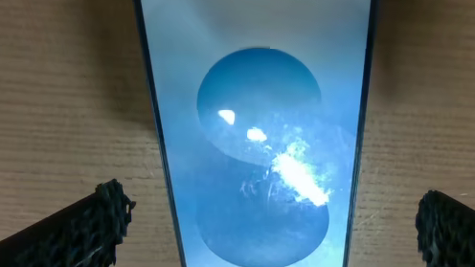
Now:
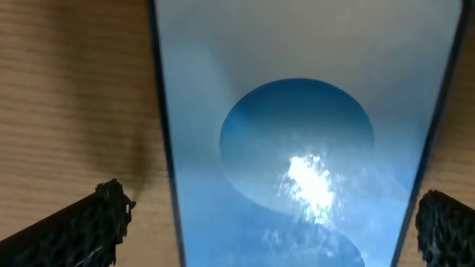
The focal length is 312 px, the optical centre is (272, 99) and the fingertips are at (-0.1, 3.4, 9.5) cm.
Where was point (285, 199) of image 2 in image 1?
[256, 153]
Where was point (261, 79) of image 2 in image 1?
[226, 50]
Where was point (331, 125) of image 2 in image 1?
[286, 87]
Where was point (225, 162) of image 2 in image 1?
[203, 123]
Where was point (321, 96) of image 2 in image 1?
[275, 61]
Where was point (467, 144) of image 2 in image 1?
[403, 97]
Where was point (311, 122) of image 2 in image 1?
[269, 84]
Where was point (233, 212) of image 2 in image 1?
[213, 168]
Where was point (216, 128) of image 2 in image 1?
[194, 94]
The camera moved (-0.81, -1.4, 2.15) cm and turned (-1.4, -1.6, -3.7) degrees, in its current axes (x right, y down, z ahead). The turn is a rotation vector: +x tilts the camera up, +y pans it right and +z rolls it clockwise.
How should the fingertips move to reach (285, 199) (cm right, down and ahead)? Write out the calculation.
In image 1: (256, 153)
Lens distortion: small
Without the rotation = (256, 153) rotated by (1.4, 1.6, 3.7) degrees = (262, 144)
Disparity in y = 144 - 199 = -55 px
Pixels from centre = 144 - 99 = 45 px
Depth = (focal length * move down - pixels from centre * move ahead) / disparity = (312 * (-1.4) - 45 * 2.15) / (-55) = (-436.8 - 96.75) / (-55) = -533.55 / (-55) = 9.7 cm
Right of the camera = (x - centre x) * depth / focal length = (285 - 272) * 9.7 / 312 = 0.4 cm
Down from the camera = (y - centre y) * depth / focal length = (199 - 99) * 9.7 / 312 = 3.1 cm
Offset = (right, down, depth) - fingertips = (0.4, 3.1, 9.7) - (-0.1, 3.4, 9.5) = (0.5, -0.3, 0.2) cm
Between the fingers? yes
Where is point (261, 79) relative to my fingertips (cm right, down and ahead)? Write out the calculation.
In image 1: (226, 50)
Lens distortion: small
Without the rotation = (226, 50) rotated by (1.4, 1.6, 3.7) degrees = (238, 40)
Disparity in y = 40 - 79 = -39 px
Pixels from centre = 40 - 99 = -59 px
Depth = (focal length * move down - pixels from centre * move ahead) / disparity = (312 * (-1.4) - (-59) * 2.15) / (-39) = (-436.8 - (-126.85)) / (-39) = -309.95 / (-39) = 7.9 cm
Right of the camera = (x - centre x) * depth / focal length = (261 - 272) * 7.9 / 312 = -0.3 cm
Down from the camera = (y - centre y) * depth / focal length = (79 - 99) * 7.9 / 312 = -0.5 cm
Offset = (right, down, depth) - fingertips = (-0.3, -0.5, 7.9) - (-0.1, 3.4, 9.5) = (-0.2, -3.9, -1.6) cm
Between the fingers? no
